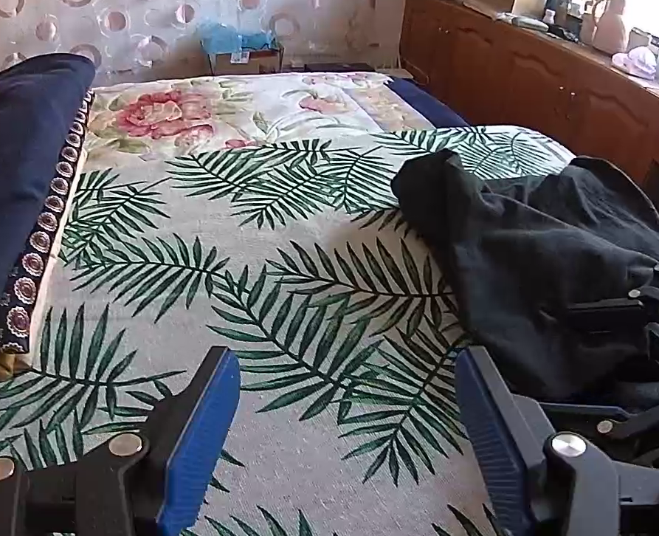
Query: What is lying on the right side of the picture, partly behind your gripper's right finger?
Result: A dark, crumpled piece of fabric
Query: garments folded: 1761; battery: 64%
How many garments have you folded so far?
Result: 1761 garments
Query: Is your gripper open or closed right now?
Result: My gripper is open.
Query: From where this photo was taken, how far away is the leaf-print bedspread @ (x=283, y=281)? (in m) Answer in a sentence.
Result: The camera is separated from the leaf-print bedspread @ (x=283, y=281) by 0.285 metres.
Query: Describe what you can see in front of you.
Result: I see a bed with a palm-leaf cover and a floral cloth at its far end, dark fabric lying on the right, a navy patterned cloth on the left, and wooden cabinets along the wall behind.
